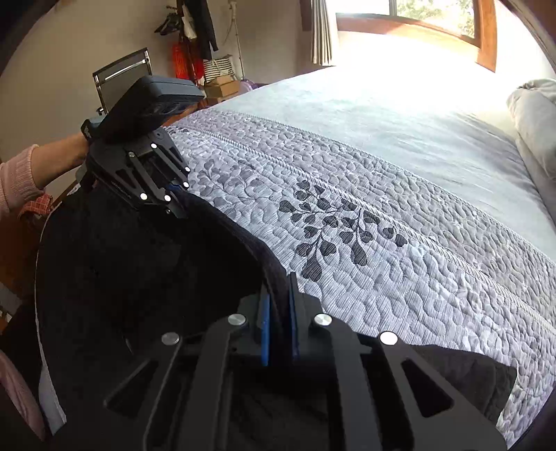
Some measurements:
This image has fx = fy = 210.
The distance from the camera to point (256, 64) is 190.4 cm.
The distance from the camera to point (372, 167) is 36.5 cm.
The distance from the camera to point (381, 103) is 61.6 cm.
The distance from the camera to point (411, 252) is 23.7 cm.
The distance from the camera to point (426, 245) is 24.0 cm.
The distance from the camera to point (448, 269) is 20.9 cm.
